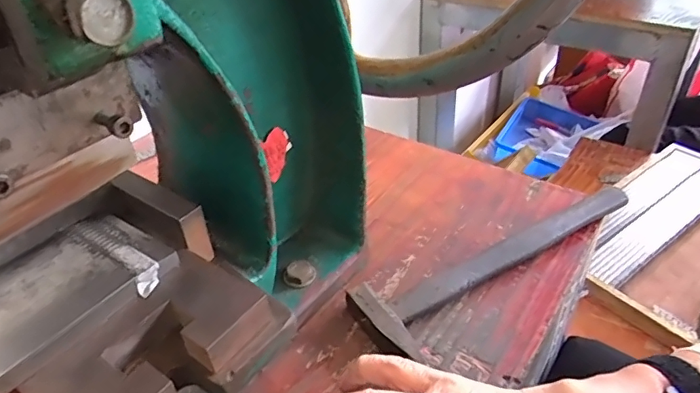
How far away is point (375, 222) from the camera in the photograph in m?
0.47

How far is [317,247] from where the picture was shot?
42.1 cm

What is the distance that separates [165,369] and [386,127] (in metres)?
1.03

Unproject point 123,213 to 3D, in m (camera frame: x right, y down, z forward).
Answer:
(-0.141, 0.010, 0.318)

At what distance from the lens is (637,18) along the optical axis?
0.87m

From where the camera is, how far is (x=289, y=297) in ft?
1.22

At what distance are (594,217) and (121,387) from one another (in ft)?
1.28

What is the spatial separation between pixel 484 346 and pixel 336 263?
128 mm

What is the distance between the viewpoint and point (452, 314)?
0.38 meters

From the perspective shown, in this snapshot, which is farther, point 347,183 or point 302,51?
point 347,183

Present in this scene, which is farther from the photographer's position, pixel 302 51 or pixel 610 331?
pixel 610 331

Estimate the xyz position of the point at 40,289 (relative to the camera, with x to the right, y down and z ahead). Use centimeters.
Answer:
(-15.8, 4.7, 26.1)

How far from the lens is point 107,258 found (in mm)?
277

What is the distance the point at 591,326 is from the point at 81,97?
2.050 ft

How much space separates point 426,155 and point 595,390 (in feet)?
1.08

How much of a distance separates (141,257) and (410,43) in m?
1.01

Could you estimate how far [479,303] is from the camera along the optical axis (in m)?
0.39

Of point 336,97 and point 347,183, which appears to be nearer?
point 336,97

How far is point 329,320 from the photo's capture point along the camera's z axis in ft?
1.25

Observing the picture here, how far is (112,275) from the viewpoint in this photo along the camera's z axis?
26.8cm

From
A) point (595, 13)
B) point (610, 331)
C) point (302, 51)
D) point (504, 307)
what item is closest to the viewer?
point (302, 51)

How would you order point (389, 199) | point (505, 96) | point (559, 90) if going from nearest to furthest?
point (389, 199) < point (559, 90) < point (505, 96)

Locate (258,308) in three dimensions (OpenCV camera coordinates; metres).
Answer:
(-0.047, 0.058, 0.265)
